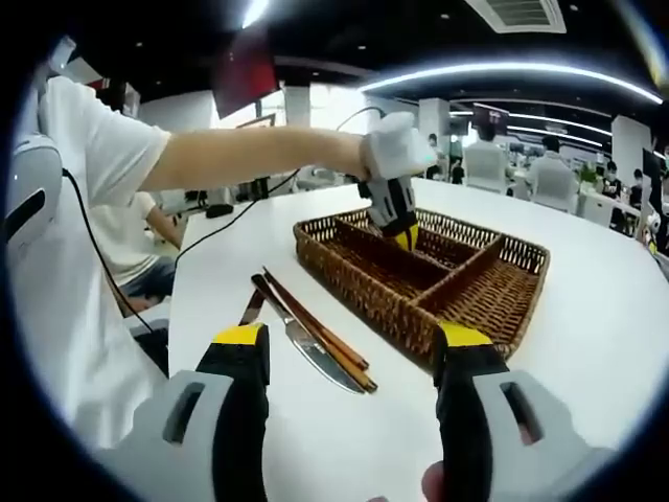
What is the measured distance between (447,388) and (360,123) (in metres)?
4.699

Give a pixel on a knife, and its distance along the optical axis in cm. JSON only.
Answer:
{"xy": [314, 351], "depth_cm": 18.2}

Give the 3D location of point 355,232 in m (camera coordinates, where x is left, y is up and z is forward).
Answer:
(-0.015, 0.005, 0.350)

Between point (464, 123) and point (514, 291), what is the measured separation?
4.061 m

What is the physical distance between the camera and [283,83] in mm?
3297

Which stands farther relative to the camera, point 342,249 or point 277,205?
point 277,205

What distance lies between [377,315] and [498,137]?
3.375 metres

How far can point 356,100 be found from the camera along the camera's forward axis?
4143mm

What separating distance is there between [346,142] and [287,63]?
3.900m

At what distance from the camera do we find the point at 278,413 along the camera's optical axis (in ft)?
0.394

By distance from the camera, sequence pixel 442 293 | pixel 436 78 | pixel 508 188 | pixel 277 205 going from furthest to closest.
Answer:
1. pixel 436 78
2. pixel 508 188
3. pixel 277 205
4. pixel 442 293

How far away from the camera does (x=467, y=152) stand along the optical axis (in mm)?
1753

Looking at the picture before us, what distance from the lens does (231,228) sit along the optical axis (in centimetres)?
51.8

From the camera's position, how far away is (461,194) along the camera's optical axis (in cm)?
84.1

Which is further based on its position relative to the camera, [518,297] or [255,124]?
[255,124]

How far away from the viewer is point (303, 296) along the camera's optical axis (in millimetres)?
267

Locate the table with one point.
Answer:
(585, 303)

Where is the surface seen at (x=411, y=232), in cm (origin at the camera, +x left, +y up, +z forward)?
(-9.6, 0.5, 31.9)

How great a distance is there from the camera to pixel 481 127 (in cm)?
238.0
